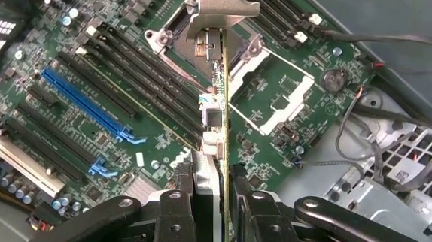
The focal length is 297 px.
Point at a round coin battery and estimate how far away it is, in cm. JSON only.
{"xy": [332, 79], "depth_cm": 27.8}
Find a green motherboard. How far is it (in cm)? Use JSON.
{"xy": [104, 50], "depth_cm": 27.4}
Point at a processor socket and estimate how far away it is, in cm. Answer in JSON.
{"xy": [236, 45], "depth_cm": 27.6}
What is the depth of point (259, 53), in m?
0.269
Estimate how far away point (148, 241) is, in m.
0.097
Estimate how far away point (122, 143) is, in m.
0.284
